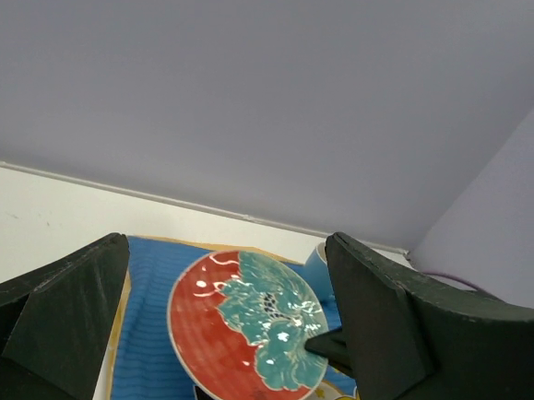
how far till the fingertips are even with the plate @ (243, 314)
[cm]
9.8

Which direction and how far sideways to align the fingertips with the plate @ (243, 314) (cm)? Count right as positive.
+1.0

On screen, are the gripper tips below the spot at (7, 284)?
no

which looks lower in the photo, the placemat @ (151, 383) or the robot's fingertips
the placemat @ (151, 383)

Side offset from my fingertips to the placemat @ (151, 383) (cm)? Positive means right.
-10.7

